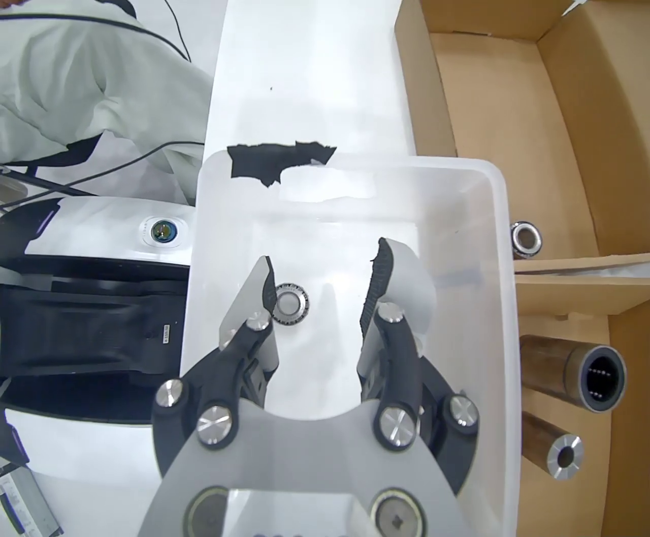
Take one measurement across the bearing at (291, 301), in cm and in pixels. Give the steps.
Actual span ≈ 3.7 cm
Edge pixels: (289, 325), (294, 283)
Span in pixels = √((294 − 289)² + (325 − 283)²) = 42 px
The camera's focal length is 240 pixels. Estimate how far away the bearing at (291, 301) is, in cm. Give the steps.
Distance = focal length × actual span / span in pixels = 240 × 3.7 / 42 = 21.1 cm
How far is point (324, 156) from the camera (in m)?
0.151
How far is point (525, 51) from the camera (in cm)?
28.1
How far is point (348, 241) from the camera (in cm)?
24.3
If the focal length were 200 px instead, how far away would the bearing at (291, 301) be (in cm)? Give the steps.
Distance = focal length × actual span / span in pixels = 200 × 3.7 / 42 = 17.6 cm
